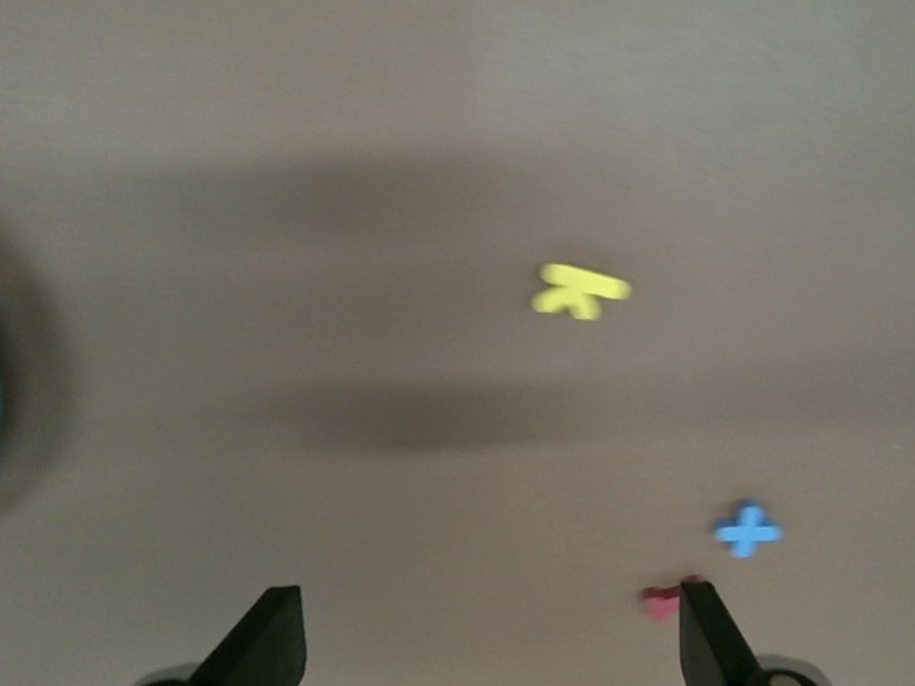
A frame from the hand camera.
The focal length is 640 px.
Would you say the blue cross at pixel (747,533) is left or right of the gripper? right
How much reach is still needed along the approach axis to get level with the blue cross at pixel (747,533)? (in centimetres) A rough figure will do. 15
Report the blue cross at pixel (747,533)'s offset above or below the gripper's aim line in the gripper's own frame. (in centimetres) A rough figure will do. 4 down
